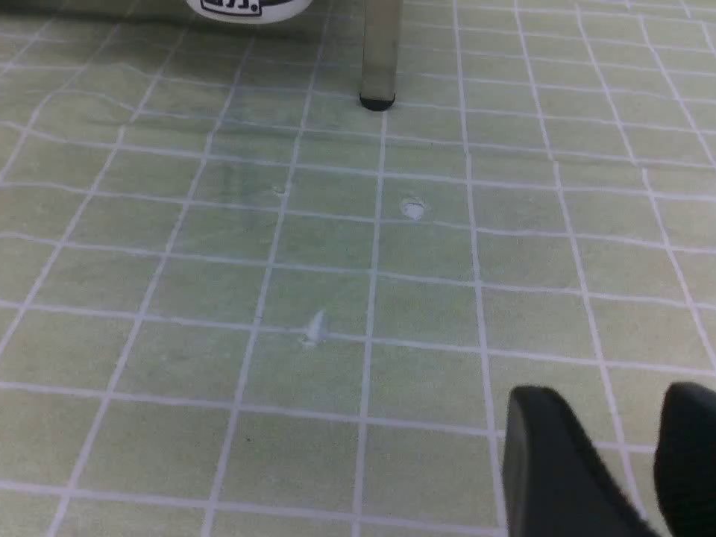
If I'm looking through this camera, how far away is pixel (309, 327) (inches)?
11.9 inches
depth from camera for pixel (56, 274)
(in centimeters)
31.3 centimeters
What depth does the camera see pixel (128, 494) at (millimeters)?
237 millimeters
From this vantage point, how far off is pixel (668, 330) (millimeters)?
320 millimeters
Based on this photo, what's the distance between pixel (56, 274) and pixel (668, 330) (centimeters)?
28.6 centimeters
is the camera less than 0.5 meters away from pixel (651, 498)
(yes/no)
Yes
